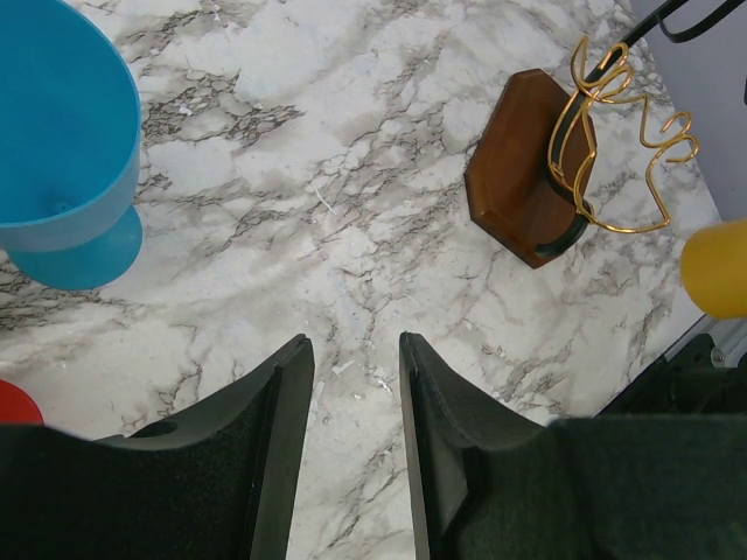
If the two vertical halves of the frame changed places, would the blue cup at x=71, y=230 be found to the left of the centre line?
no
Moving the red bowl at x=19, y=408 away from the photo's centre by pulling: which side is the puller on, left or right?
left
